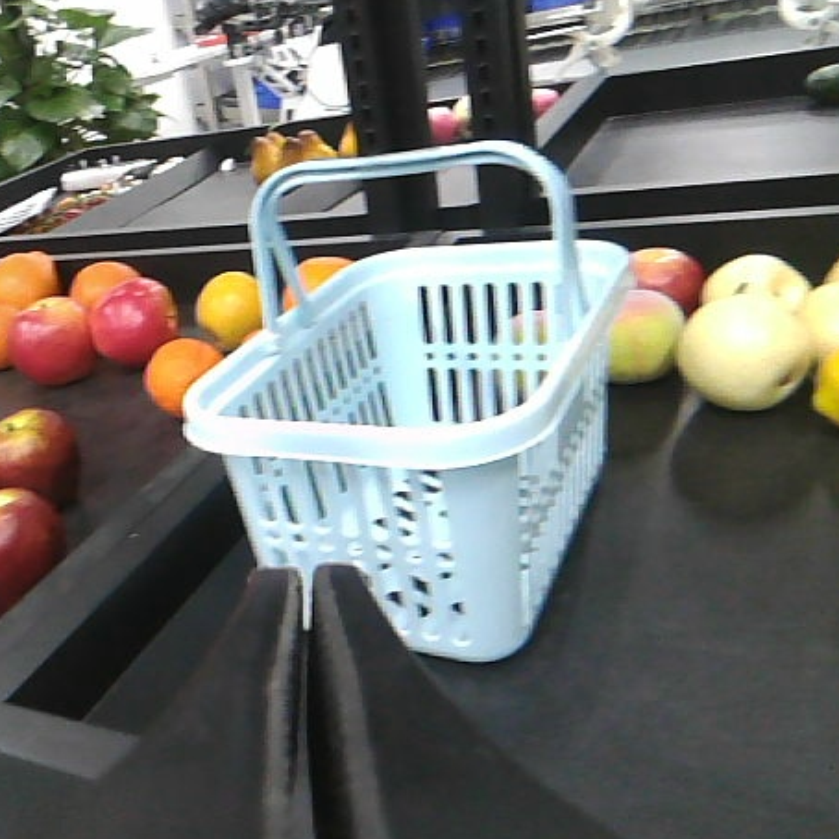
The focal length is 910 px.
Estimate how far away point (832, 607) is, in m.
0.47
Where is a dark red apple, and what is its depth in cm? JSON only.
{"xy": [30, 448], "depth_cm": 69.9}
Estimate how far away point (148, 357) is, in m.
0.97
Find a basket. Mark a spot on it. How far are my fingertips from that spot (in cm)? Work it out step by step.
Where the fingertips would meet: at (300, 634), depth: about 12.0 cm
Basket: at (420, 387), depth: about 69.4 cm
Ahead = object depth - fingertip depth = 69.4 - 12.0 = 57.4 cm
Right of the fingertips: about 9.2 cm
Down from the fingertips: about -4.5 cm
Straight-line distance = sqrt(ahead^2 + right^2 + down^2) = sqrt(57.4^2 + 9.2^2 + (-4.5)^2) = 58.3 cm
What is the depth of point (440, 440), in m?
0.40
